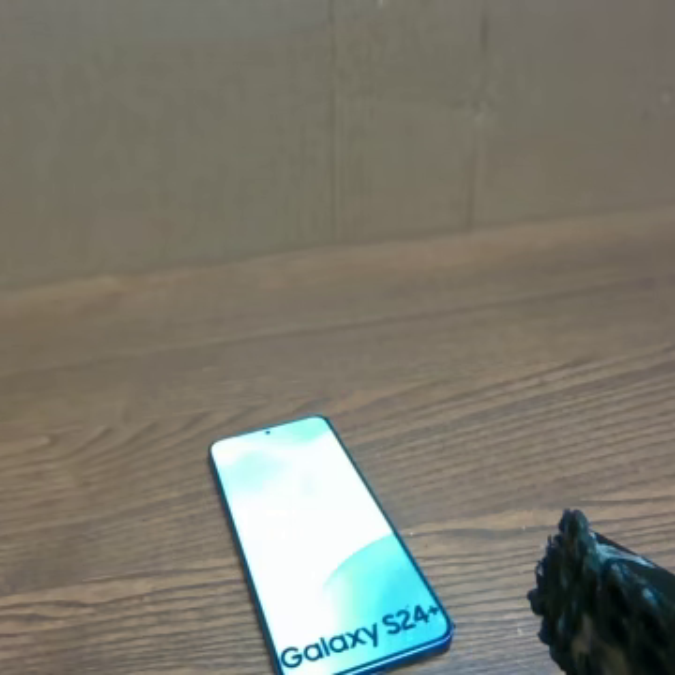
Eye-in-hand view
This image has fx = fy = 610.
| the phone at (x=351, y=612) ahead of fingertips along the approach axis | 11.0 centimeters |
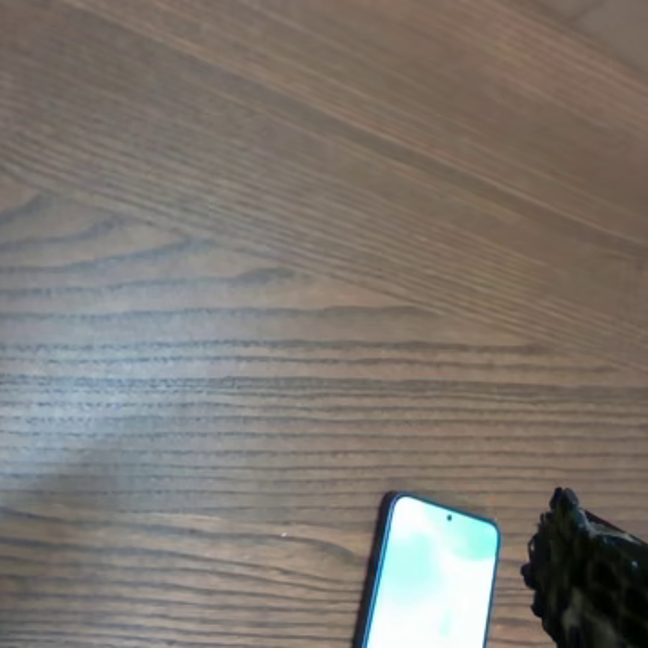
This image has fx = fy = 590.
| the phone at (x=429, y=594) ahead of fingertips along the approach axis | 12.7 centimeters |
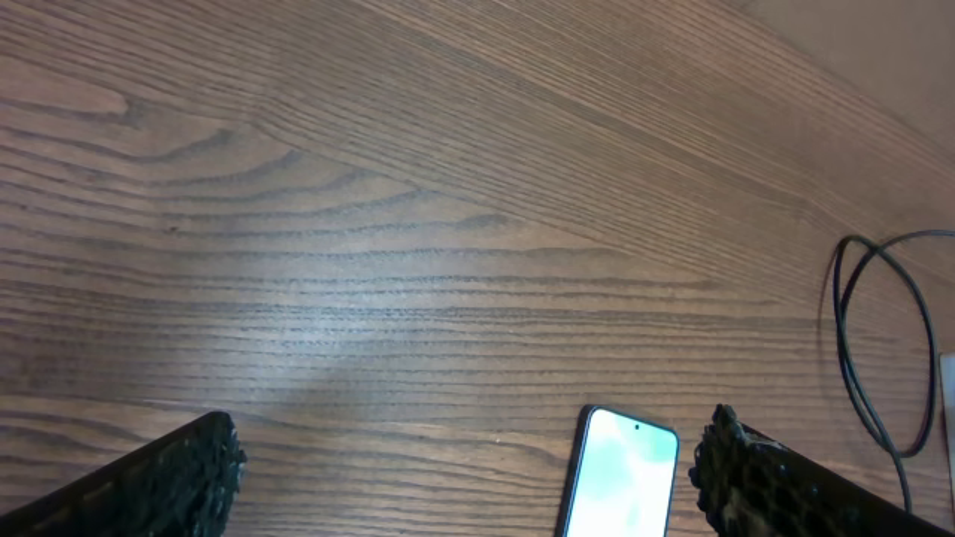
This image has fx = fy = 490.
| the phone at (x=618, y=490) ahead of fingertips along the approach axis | 12.5 centimeters |
